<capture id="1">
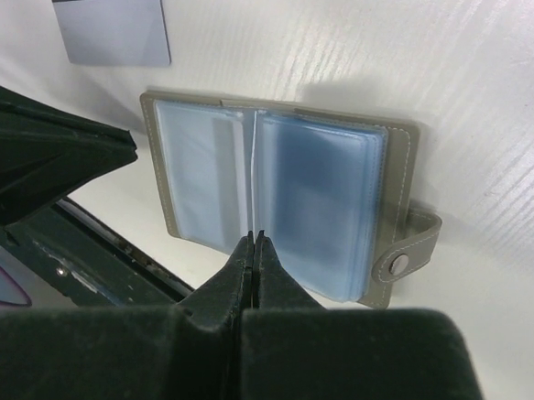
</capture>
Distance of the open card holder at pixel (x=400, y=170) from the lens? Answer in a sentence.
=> The distance between the lens and the open card holder at pixel (x=400, y=170) is 15.4 centimetres.
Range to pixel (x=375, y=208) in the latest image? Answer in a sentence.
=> From the look of it, pixel (x=375, y=208) in the latest image is 16.4 centimetres from the camera.
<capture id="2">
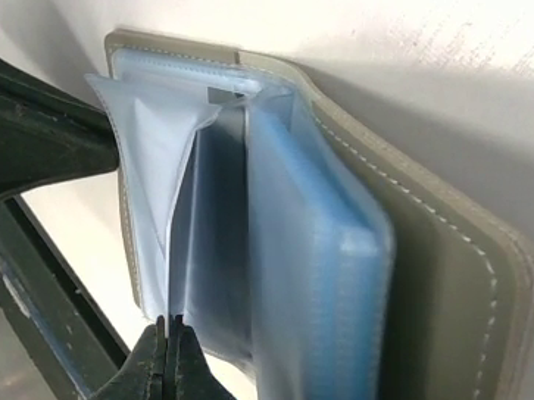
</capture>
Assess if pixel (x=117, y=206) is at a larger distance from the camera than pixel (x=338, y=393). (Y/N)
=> Y
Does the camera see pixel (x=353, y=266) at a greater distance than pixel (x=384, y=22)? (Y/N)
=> N
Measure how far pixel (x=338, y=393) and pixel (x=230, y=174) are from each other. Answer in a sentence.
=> The actual distance between pixel (x=338, y=393) and pixel (x=230, y=174) is close to 6.7 centimetres.
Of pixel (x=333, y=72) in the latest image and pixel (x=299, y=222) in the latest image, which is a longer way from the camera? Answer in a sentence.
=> When pixel (x=333, y=72) in the latest image and pixel (x=299, y=222) in the latest image are compared by camera distance, the farther is pixel (x=333, y=72) in the latest image.
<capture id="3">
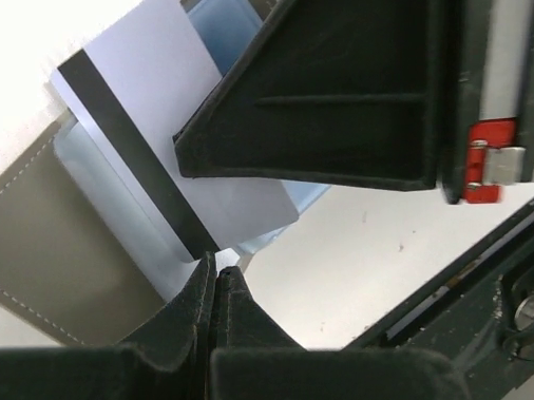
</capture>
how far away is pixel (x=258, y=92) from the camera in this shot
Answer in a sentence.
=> In this image, the depth of pixel (x=258, y=92) is roughly 12.0 centimetres.
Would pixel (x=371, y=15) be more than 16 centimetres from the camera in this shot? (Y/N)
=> N
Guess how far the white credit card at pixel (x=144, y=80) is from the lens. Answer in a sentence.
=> Seen from the camera, the white credit card at pixel (x=144, y=80) lies at a depth of 13.3 centimetres.
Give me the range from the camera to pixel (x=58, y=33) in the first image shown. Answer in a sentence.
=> From where the picture was taken, pixel (x=58, y=33) in the first image shown is about 22.9 centimetres away.
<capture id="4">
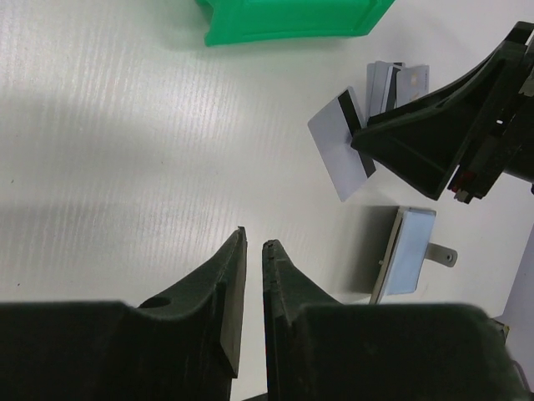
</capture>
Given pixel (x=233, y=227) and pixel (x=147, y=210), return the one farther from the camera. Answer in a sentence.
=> Given pixel (x=233, y=227) and pixel (x=147, y=210), the farther one from the lens is pixel (x=233, y=227).
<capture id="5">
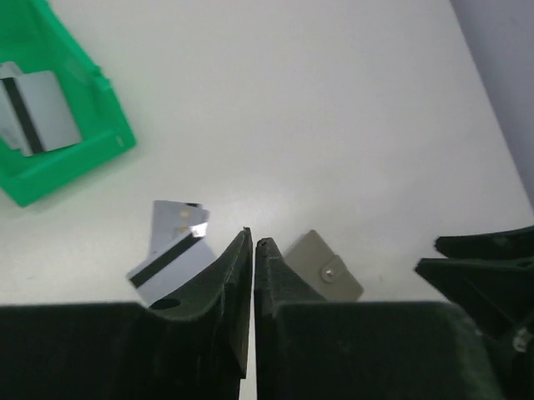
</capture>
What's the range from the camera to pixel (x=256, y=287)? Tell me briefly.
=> The camera is separated from pixel (x=256, y=287) by 9.0 centimetres.
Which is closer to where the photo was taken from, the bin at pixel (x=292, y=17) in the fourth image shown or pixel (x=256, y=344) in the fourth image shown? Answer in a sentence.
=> Between the bin at pixel (x=292, y=17) in the fourth image shown and pixel (x=256, y=344) in the fourth image shown, the one that comes first in depth is the bin at pixel (x=292, y=17) in the fourth image shown.
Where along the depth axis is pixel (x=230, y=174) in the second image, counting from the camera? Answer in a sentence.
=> The distance between the lens and pixel (x=230, y=174) in the second image is 14.8 centimetres.
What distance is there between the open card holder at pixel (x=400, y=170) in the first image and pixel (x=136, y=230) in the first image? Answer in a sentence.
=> Pixel (x=136, y=230) in the first image lies at a distance from the open card holder at pixel (x=400, y=170) in the first image of about 21.4 centimetres.
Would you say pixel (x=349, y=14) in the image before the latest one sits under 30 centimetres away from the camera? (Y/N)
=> Y
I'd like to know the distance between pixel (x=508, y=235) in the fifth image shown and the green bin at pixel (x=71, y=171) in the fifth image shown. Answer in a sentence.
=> The real-world distance between pixel (x=508, y=235) in the fifth image shown and the green bin at pixel (x=71, y=171) in the fifth image shown is approximately 40.8 centimetres.
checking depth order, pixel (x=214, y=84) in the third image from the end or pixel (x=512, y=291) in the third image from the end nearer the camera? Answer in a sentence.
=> Of pixel (x=214, y=84) in the third image from the end and pixel (x=512, y=291) in the third image from the end, the camera is closer to pixel (x=214, y=84) in the third image from the end.
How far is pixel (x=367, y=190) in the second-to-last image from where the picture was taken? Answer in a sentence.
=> The depth of pixel (x=367, y=190) in the second-to-last image is 31.2 centimetres.
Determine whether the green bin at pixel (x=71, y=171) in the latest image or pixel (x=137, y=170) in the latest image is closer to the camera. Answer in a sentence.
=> Comparing the green bin at pixel (x=71, y=171) in the latest image and pixel (x=137, y=170) in the latest image, the smaller distance from the camera belongs to the green bin at pixel (x=71, y=171) in the latest image.
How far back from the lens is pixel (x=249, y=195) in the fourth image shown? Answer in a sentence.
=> Pixel (x=249, y=195) in the fourth image shown appears at a camera distance of 23.3 centimetres.
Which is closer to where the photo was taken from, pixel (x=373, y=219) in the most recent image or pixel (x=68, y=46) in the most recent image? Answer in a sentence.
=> Of pixel (x=373, y=219) in the most recent image and pixel (x=68, y=46) in the most recent image, the camera is closer to pixel (x=68, y=46) in the most recent image.
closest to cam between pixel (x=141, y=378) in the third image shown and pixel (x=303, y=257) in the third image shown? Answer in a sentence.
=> Measured from the camera, the closer of pixel (x=141, y=378) in the third image shown and pixel (x=303, y=257) in the third image shown is pixel (x=141, y=378) in the third image shown.
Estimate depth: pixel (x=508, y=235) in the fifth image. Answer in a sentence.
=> The camera sees pixel (x=508, y=235) in the fifth image at a depth of 29.1 centimetres.
